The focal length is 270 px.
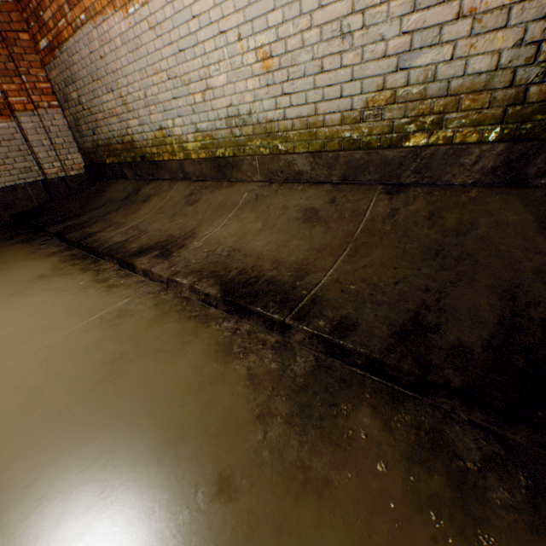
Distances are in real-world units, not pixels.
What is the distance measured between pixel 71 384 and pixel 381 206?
6.86 ft

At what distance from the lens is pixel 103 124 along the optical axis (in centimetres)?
436

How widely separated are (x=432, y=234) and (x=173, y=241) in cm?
205

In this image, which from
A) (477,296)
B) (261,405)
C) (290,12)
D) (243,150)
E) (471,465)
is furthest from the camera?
(243,150)

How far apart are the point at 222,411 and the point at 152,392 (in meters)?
0.36

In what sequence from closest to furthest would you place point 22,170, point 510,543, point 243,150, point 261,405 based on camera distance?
point 510,543 < point 261,405 < point 243,150 < point 22,170

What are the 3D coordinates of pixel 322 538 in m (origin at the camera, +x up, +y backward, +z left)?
(-0.71, -0.73, -0.13)

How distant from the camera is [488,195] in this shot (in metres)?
1.61

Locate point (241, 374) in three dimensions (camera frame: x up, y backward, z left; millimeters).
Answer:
(-466, -1247, 146)

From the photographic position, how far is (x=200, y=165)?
324cm

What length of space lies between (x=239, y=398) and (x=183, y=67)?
3289mm

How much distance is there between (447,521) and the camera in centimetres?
73

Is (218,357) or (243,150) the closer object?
(218,357)

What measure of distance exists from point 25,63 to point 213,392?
6330 millimetres

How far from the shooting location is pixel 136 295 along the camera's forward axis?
2.01 metres

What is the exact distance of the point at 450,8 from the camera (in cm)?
154

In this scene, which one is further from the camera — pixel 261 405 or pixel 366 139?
pixel 366 139

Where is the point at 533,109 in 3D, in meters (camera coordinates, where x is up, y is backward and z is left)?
(0.91, -1.52, -1.45)

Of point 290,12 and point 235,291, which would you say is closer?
point 235,291

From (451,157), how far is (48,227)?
4639 mm

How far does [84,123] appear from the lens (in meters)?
4.72

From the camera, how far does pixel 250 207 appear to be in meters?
2.54

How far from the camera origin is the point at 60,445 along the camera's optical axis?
1.05 m
